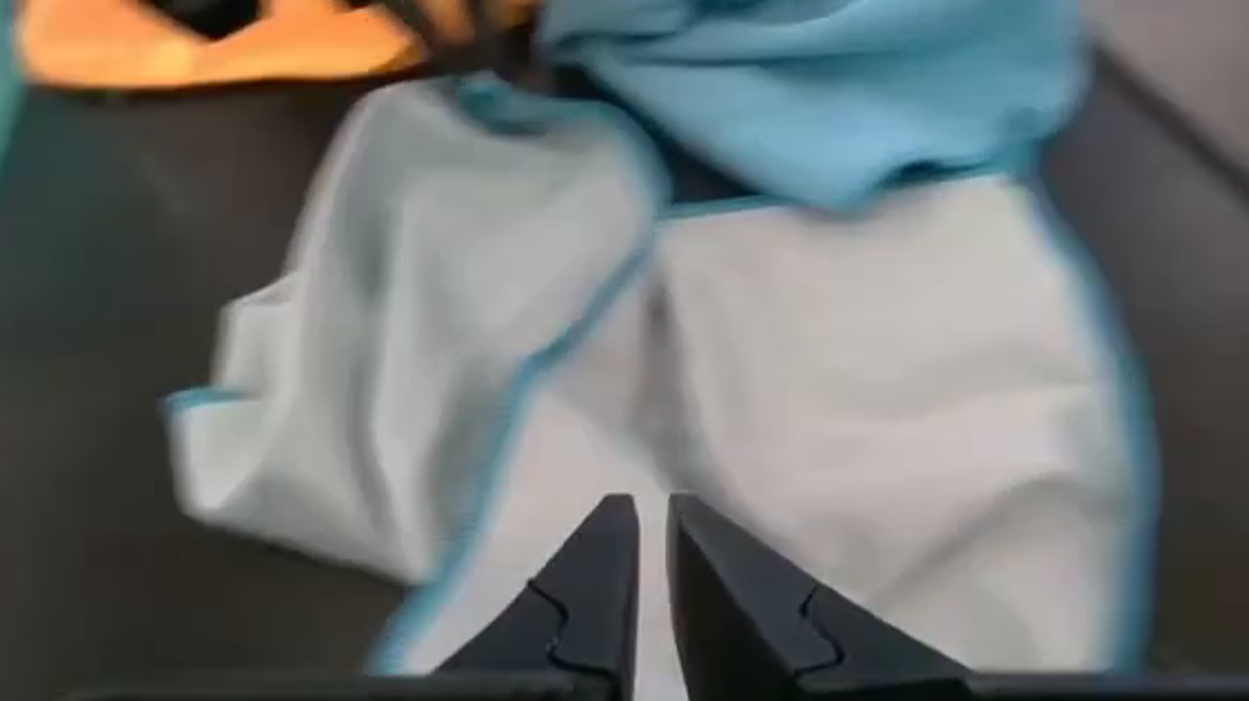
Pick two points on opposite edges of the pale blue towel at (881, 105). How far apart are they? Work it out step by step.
True span ≈ 17.1 cm
Edge pixels: (631, 105), (1072, 105)
Span in pixels = 1072 − 631 = 441 px
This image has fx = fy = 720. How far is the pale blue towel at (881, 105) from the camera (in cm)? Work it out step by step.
Distance = focal length × true span ÷ span in pixels = 720 × 17.1 ÷ 441 = 27.9 cm
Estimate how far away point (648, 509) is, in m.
0.214
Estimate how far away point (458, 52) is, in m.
0.244
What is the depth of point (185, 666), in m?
0.214
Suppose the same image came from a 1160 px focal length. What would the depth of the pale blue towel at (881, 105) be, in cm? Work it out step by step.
Distance = focal length × true span ÷ span in pixels = 1160 × 17.1 ÷ 441 = 45.0 cm
